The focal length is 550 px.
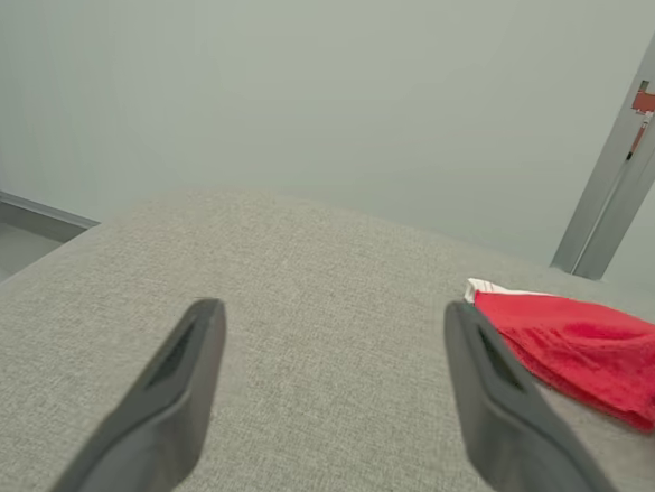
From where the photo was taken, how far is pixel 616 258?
76.7 centimetres

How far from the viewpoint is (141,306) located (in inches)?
13.02

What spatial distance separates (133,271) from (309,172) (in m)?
0.50

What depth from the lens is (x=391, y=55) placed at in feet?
2.44

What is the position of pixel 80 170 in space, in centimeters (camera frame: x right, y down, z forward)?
(-43.0, -13.1, 95.6)

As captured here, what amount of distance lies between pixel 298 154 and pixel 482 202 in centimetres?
27.7

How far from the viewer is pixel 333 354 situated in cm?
31.2

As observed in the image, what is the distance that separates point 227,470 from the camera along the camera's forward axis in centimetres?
23.7

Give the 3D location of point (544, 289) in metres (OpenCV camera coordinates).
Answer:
(0.172, 0.035, 0.436)

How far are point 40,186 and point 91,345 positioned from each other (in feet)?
2.69

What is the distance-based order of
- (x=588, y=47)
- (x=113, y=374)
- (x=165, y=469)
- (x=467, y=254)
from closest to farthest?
(x=165, y=469), (x=113, y=374), (x=467, y=254), (x=588, y=47)

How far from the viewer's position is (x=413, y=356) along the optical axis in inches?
12.66

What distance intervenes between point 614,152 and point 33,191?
950mm

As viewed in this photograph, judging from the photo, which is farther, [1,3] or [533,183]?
[1,3]

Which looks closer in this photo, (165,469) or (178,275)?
(165,469)

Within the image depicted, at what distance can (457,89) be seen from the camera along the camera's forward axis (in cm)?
74.0

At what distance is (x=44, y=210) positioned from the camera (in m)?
1.01

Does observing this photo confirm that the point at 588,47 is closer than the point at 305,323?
No

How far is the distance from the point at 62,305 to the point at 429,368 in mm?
223

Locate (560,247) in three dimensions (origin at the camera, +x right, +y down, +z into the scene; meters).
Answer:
(0.331, 0.002, 0.785)

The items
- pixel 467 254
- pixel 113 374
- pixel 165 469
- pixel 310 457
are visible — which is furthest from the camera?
pixel 467 254

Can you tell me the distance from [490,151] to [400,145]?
123mm

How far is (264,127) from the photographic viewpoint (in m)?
0.83
